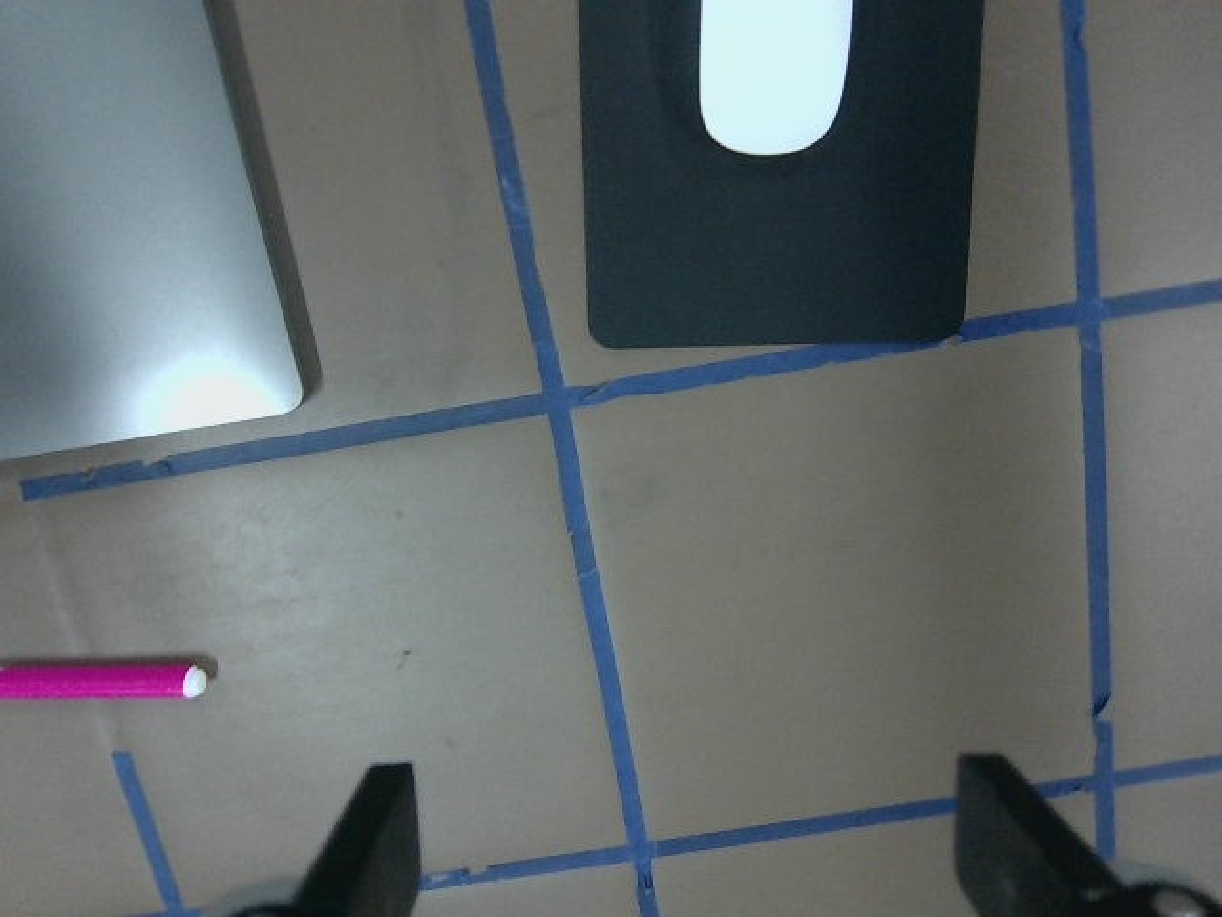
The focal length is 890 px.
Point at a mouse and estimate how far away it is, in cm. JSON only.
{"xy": [776, 77], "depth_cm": 35.2}
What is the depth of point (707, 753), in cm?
44.2
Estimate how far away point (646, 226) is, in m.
0.377
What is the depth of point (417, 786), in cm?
44.6
